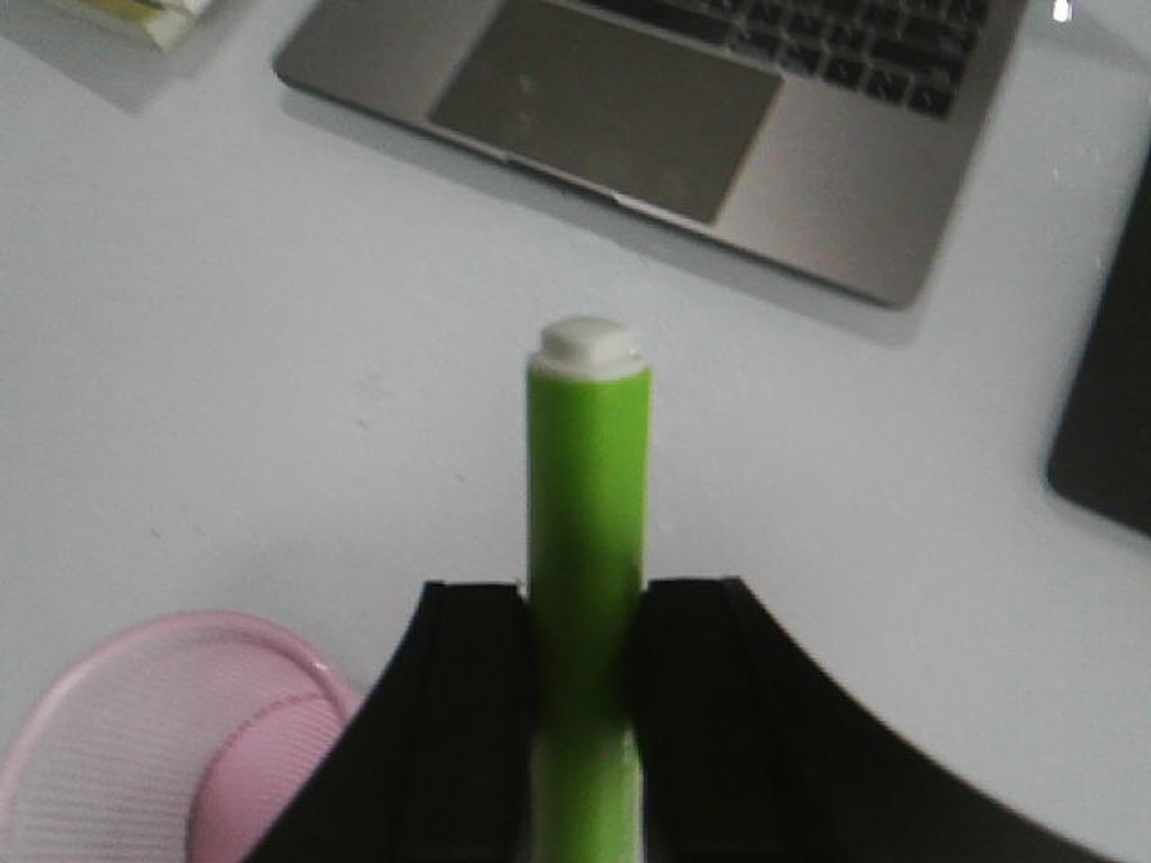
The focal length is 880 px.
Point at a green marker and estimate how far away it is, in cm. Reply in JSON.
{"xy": [588, 382], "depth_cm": 9.5}
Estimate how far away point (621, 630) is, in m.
0.108
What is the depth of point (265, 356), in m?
0.360
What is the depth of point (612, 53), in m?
0.404
